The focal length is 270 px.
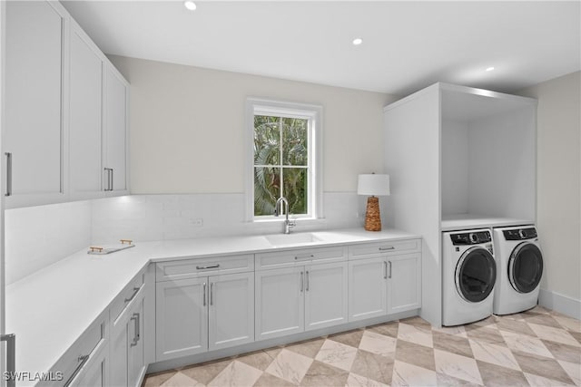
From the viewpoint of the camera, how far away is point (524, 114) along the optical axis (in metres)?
3.26

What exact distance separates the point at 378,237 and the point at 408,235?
41 centimetres

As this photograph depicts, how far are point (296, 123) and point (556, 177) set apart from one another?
116 inches

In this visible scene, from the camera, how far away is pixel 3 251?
69cm

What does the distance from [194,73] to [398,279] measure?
294 cm

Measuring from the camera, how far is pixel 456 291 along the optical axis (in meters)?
2.69

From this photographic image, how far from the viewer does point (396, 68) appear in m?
2.80

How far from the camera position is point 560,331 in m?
2.62

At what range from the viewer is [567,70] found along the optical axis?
282 cm

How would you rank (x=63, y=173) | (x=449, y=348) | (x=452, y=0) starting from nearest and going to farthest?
(x=63, y=173)
(x=452, y=0)
(x=449, y=348)

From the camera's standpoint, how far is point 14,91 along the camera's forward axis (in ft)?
3.62

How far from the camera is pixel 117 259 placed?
194 cm

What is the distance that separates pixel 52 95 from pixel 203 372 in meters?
2.05

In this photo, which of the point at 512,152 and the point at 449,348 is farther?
the point at 512,152

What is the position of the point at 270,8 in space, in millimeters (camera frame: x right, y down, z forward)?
(-133, -1259, 1855)

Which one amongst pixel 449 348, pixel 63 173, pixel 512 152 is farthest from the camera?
pixel 512 152

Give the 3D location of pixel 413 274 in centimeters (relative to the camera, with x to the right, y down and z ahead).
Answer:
(129, 85, 287)

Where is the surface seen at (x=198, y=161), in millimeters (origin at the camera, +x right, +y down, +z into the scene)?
(-923, -318, 2734)

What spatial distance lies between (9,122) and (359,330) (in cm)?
290

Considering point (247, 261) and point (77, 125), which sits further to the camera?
point (247, 261)

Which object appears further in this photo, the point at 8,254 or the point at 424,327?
the point at 424,327

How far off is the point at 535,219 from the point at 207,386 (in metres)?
3.83

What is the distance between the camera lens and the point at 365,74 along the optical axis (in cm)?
296
